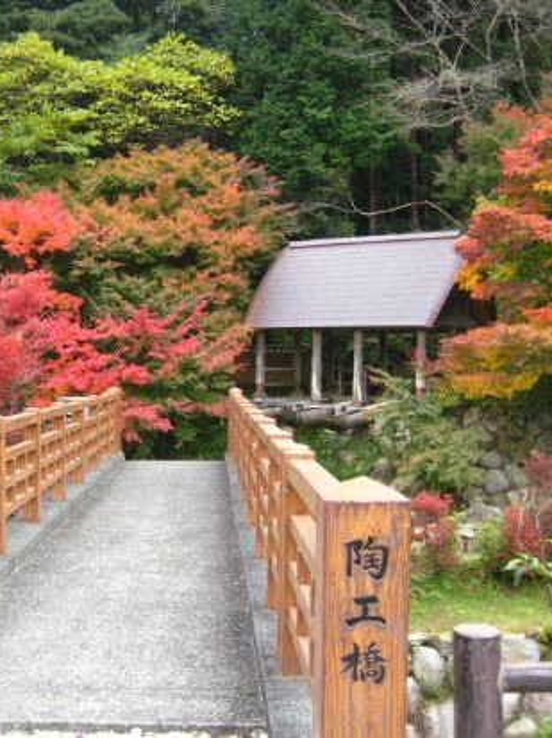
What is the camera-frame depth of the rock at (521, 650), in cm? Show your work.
Opposite edges: (501, 648), (541, 649)
Real size across the view ~ 35.4 cm
Size in the image = sqrt((541 - 501)**2 + (649 - 648)**2) = 40 px
Focal length ~ 870 px
Depth = focal length * real size / size in the image = 870 * 35.4 / 40 = 770.0 cm
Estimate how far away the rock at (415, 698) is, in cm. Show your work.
Opposite edges: (408, 676), (408, 716)
Real size across the view ~ 34.6 cm
Size in the image = 716 - 676 = 40 px
Depth = focal length * real size / size in the image = 870 * 34.6 / 40 = 752.5 cm
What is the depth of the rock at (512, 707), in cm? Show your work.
Opposite edges: (508, 692), (508, 721)
Real size across the view ~ 25.3 cm
Size in the image = 721 - 692 = 29 px
Depth = focal length * real size / size in the image = 870 * 25.3 / 29 = 759.0 cm
